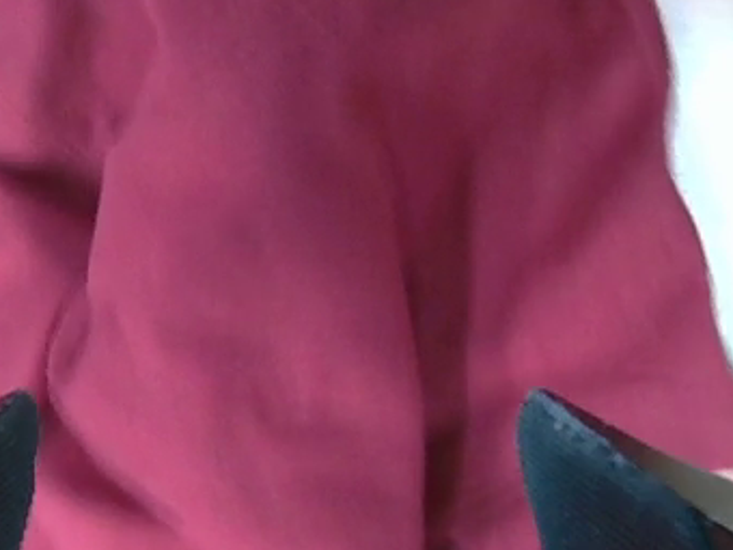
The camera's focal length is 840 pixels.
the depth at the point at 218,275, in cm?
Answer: The point at 218,275 is at a depth of 19.4 centimetres.
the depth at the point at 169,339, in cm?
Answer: The point at 169,339 is at a depth of 19.5 centimetres.
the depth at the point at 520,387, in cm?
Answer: The point at 520,387 is at a depth of 24.5 centimetres.
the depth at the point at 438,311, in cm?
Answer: The point at 438,311 is at a depth of 24.2 centimetres.
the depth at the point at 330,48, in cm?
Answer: The point at 330,48 is at a depth of 19.4 centimetres.
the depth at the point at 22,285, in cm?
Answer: The point at 22,285 is at a depth of 25.6 centimetres.
